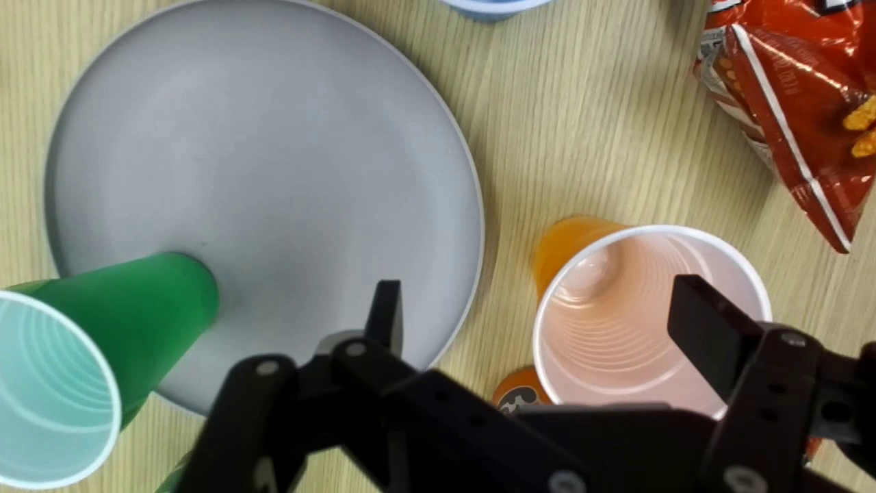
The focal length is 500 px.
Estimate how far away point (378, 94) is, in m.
0.295
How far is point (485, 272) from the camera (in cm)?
32.1
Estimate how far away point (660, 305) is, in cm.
28.7
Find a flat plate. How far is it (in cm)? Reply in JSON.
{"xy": [273, 150], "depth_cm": 30.4}
